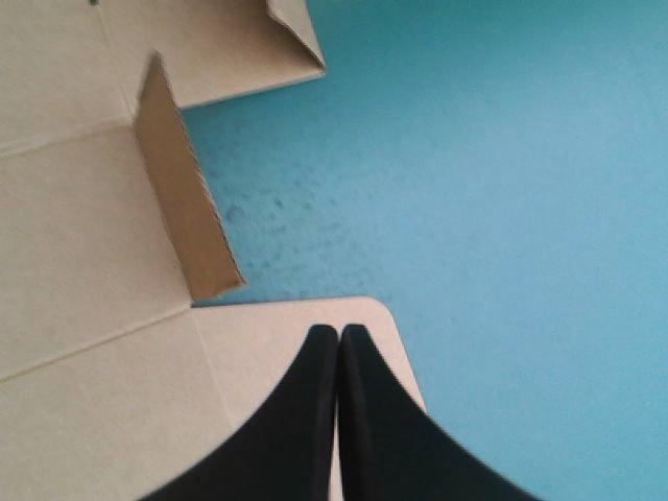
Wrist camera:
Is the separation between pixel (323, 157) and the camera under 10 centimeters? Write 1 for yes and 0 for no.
0

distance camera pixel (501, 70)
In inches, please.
Estimated at 12.3 inches.

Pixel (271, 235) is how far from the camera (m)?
Somewhere near 0.268 meters.

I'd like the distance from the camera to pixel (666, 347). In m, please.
Close to 0.334 meters.

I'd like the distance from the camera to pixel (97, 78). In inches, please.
I'd say 9.8 inches.

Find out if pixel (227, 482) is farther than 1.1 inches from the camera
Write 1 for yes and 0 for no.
1

